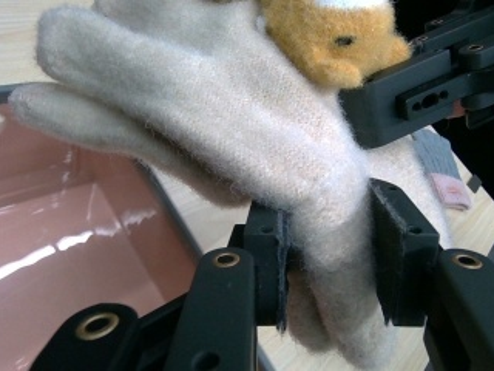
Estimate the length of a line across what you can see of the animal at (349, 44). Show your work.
Actual size ≈ 4.5 cm
Opposite edges: (277, 44), (408, 44)
Apparent size = 408 − 277 = 131 px
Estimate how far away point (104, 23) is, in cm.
9.7
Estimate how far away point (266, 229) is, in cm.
7.7
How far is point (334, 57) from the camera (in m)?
0.106
